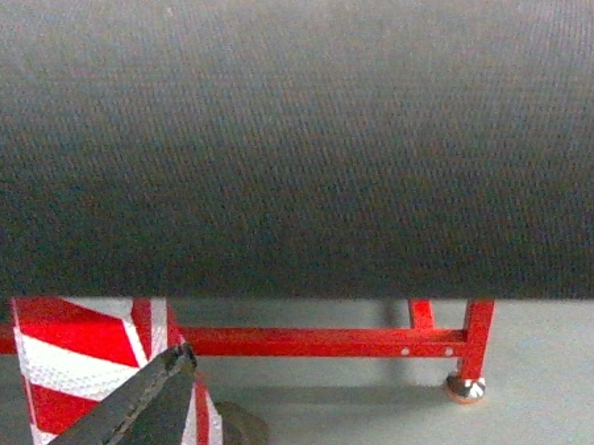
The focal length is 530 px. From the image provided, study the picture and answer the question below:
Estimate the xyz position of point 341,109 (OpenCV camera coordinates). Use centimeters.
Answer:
(1.1, -2.8, 13.2)

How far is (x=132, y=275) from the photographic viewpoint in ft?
0.490

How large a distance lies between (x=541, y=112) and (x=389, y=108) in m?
0.039

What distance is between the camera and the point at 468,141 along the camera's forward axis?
12.8 cm

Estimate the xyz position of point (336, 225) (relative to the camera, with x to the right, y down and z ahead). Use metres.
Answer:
(0.010, 0.001, 0.134)

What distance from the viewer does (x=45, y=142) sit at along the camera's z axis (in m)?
0.141

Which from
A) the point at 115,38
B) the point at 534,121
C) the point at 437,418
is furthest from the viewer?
the point at 437,418

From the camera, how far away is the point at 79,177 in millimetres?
140

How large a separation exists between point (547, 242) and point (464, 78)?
0.048 m

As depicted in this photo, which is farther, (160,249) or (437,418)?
(437,418)

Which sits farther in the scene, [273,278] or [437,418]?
[437,418]

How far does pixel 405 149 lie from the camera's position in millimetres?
129

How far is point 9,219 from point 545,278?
142mm

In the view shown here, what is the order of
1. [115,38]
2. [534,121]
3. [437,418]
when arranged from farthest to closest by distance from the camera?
[437,418], [115,38], [534,121]

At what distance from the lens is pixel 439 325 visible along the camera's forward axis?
3.814ft

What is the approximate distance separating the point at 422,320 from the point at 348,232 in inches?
36.18

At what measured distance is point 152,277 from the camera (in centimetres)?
14.9

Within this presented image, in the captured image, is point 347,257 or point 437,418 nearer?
point 347,257

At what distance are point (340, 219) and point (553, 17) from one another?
90mm

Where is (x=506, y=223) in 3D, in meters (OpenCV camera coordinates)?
(0.054, 0.000, 0.131)

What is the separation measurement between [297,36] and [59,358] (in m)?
0.544

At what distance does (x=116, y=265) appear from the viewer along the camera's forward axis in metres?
0.148

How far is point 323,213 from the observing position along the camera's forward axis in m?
0.134
